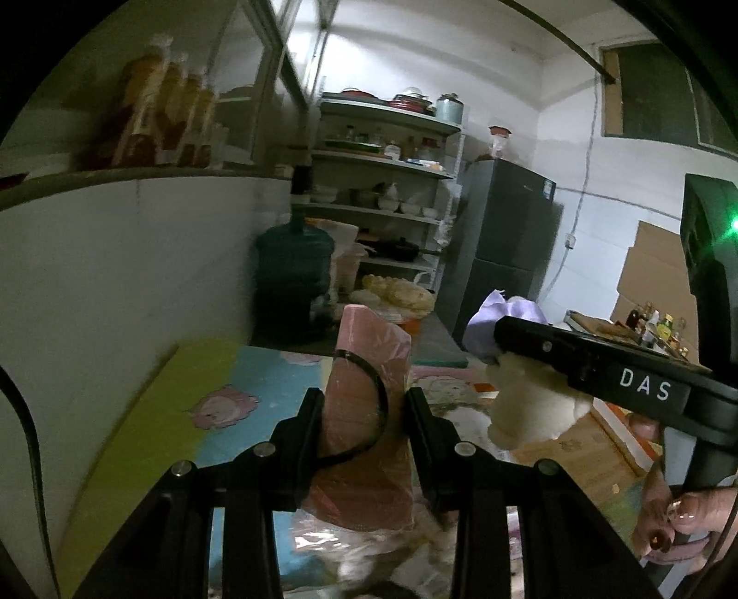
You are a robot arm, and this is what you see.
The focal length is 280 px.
camera distance: pixel (507,290) less than the cartoon mat near (258,369)? Return a boolean.

false

Relative to the camera, is pixel (187,328) nearer than pixel (572,156)? Return a boolean.

true

Is pixel (245,356) farther from the camera than pixel (363,262)? Return a boolean.

false

how far away is pixel (395,390) from the camera in this shot

Seen from the camera, pixel (395,390) lies at a depth of 117 mm.

I need to know: is pixel (462,223) over 900 mm from the camera? Return a boolean.

true

Distance, pixel (507,290) to the cartoon mat near (258,369)?

A string stretched from pixel (507,290) to the cartoon mat near (258,369) would measure 2068 mm.

